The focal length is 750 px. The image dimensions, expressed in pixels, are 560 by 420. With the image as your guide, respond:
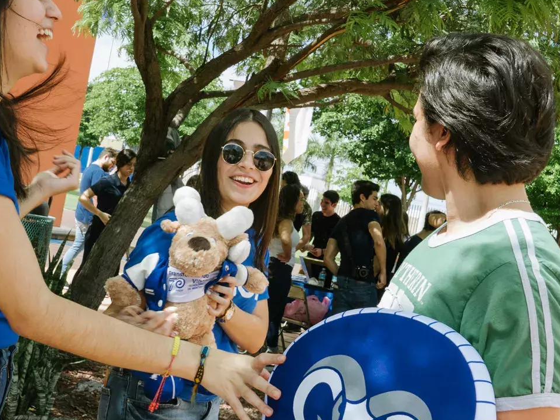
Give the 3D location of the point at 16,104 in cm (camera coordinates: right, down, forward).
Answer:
(-58, -23, 167)

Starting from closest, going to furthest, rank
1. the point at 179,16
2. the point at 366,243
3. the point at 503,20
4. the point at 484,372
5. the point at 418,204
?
the point at 484,372 → the point at 503,20 → the point at 179,16 → the point at 366,243 → the point at 418,204

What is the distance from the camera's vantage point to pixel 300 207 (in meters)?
7.44

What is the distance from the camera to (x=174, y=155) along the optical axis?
554cm

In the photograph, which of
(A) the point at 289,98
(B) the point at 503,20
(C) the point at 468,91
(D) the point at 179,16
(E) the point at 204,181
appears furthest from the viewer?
(D) the point at 179,16

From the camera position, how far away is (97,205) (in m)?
8.66

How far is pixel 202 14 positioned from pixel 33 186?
206 inches

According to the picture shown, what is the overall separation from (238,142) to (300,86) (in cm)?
338

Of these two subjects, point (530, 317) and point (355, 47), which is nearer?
point (530, 317)

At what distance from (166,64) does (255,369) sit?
18.4 ft

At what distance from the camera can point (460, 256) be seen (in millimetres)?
1363

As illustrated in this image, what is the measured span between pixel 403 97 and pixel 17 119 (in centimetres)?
481

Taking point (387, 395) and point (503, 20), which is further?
point (503, 20)

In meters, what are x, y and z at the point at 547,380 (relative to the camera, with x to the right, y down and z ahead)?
(0.43, 0.27, 1.20)

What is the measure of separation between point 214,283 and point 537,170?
40.6 inches

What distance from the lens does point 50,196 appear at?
2.05 meters

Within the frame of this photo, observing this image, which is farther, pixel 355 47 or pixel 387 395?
pixel 355 47

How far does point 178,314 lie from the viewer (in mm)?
2073

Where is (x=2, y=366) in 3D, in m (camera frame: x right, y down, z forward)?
(-0.59, 0.33, 1.57)

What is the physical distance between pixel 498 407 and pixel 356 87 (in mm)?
4582

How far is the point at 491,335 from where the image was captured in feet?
4.10

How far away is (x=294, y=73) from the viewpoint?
556cm

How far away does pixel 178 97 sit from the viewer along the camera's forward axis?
5.70m
